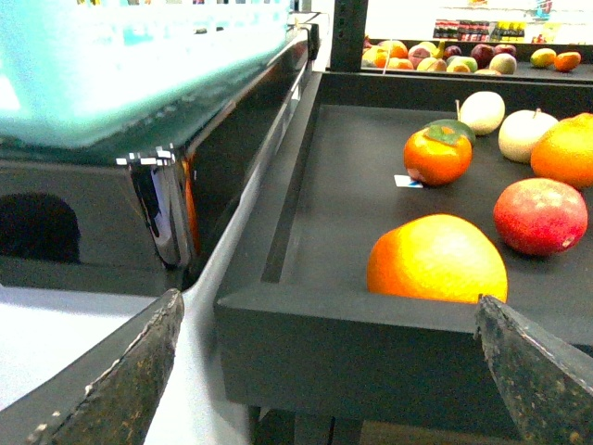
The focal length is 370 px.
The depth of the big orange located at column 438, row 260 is 21.8 centimeters.
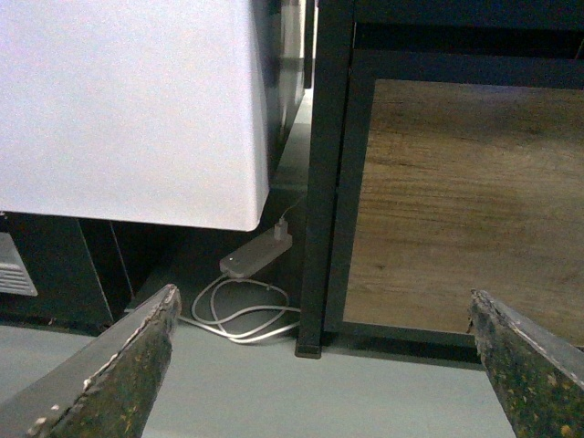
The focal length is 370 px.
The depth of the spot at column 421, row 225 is 52.3 centimeters.
